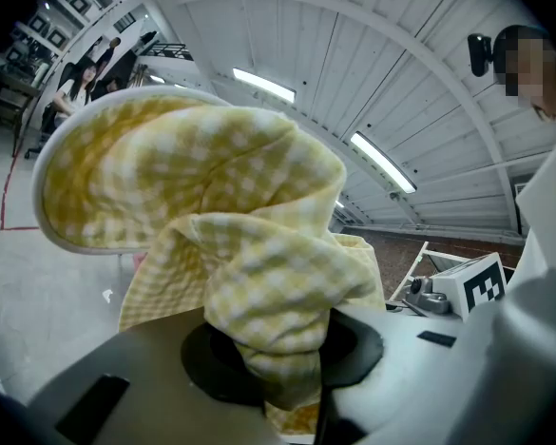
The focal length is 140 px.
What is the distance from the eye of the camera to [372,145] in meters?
1.591

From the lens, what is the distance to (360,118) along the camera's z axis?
5.456ft

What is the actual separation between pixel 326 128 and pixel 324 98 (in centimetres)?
67.3

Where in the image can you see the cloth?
[259,296]

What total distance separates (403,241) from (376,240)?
91.3 cm

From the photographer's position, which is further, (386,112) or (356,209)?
(356,209)

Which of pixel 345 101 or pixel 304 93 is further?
pixel 304 93

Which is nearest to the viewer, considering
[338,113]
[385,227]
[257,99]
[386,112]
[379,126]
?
[386,112]

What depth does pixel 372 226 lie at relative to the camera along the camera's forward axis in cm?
416.0

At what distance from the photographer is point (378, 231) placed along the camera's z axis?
3.753 meters

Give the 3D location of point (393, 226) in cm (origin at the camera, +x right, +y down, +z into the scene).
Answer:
(303.9, 10.7, 318.0)

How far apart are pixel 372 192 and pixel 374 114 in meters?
2.088

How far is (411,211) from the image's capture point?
94.33 inches

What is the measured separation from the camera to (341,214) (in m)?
5.142

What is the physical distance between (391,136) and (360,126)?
0.490m

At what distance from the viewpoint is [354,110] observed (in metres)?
1.612

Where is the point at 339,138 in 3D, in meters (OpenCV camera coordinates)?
(1.169, -1.609, 2.376)

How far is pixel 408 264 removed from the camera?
2.161 metres
